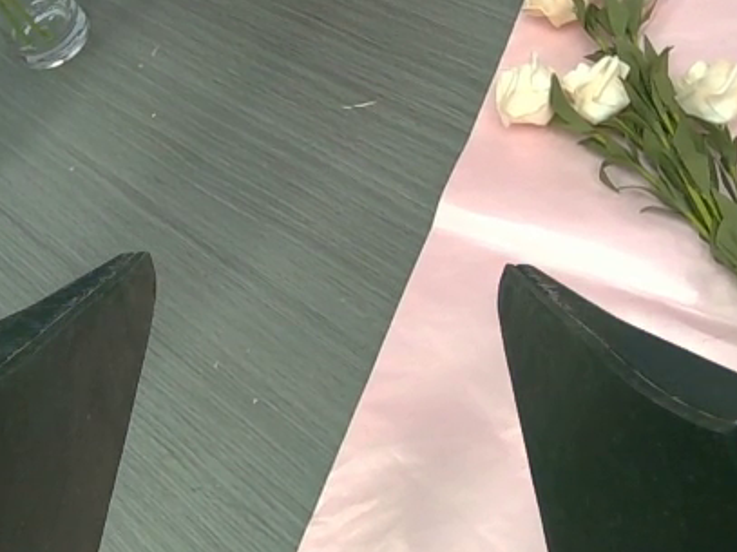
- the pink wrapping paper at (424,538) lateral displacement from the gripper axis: right by 4.7 centimetres
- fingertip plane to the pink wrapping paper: 1.3 centimetres
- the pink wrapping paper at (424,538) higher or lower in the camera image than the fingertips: lower
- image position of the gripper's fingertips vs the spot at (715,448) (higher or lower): higher
